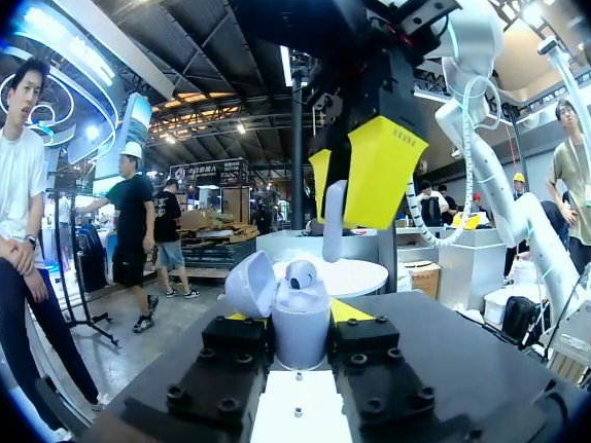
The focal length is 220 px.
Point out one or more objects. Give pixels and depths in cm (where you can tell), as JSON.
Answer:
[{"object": "glossy seated earbud", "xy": [302, 271]}, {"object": "pale loose earbud", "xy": [335, 219], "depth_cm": 8.0}]

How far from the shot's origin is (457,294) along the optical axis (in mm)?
1655

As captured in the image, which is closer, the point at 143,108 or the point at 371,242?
the point at 371,242

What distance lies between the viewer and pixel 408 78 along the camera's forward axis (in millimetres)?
67

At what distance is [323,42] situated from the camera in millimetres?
91

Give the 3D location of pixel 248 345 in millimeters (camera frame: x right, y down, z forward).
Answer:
(-17, 46, 69)

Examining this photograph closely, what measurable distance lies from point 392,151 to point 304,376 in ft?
1.120

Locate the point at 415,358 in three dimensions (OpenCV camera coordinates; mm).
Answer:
(213, 248, 288)

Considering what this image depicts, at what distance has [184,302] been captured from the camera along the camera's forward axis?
6.824 ft

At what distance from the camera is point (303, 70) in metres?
2.735

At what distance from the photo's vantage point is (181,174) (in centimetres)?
559.6

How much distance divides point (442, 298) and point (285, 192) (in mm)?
4660

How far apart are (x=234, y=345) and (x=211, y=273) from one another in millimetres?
2975

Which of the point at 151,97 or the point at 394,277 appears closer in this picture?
the point at 394,277

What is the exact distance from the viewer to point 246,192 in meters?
5.430

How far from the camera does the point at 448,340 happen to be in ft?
1.020

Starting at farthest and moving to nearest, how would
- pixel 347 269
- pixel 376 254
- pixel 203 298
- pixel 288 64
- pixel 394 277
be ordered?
pixel 288 64 → pixel 203 298 → pixel 376 254 → pixel 347 269 → pixel 394 277

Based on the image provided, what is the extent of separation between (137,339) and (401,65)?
197.1 cm
